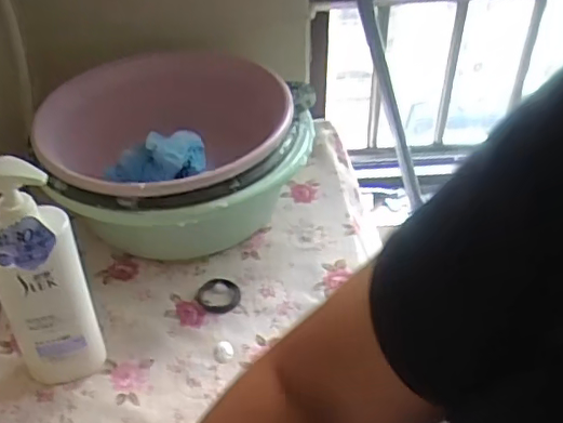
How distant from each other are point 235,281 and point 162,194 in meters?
0.156

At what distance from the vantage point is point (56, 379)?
2.187 feet

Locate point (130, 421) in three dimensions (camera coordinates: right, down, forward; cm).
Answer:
(-16.2, 22.3, 61.9)

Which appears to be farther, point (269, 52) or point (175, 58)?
point (269, 52)

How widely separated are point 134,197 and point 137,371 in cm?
20.2

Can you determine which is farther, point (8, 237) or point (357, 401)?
point (8, 237)

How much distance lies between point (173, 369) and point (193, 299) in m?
0.107

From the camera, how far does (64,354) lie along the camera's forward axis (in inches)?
25.08

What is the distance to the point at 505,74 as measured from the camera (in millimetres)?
1316

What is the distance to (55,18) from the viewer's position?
1152 millimetres

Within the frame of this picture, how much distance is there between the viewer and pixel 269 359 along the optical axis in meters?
0.319

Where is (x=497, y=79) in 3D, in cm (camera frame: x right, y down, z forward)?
(44.2, -26.6, 132.1)

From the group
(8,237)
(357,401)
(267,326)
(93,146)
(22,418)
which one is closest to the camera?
(357,401)

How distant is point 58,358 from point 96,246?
0.716 feet

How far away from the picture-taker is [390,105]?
43.92 inches

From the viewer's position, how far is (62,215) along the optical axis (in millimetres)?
583

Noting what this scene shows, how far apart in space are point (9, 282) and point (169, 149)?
1.087 ft

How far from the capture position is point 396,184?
1376 mm

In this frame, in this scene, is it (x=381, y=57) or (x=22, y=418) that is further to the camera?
(x=381, y=57)

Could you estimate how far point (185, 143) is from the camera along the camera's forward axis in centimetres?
85.3

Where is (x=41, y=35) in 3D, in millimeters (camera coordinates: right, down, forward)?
(-466, -337, 1201)

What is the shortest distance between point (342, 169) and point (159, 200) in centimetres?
41.1

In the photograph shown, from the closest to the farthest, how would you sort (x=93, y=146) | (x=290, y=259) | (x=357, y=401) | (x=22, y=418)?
(x=357, y=401), (x=22, y=418), (x=290, y=259), (x=93, y=146)
